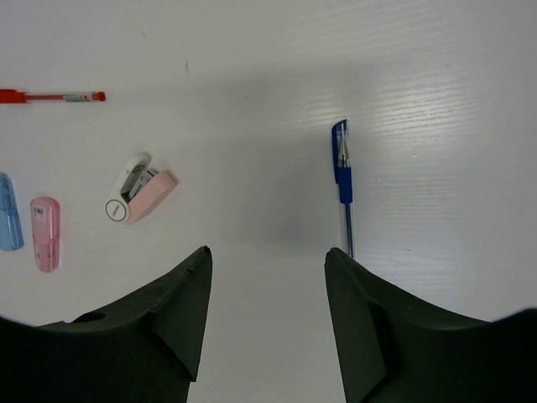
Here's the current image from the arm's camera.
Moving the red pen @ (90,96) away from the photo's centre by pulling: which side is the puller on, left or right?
Left

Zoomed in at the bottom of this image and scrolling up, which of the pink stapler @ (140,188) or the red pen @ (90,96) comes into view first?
The pink stapler

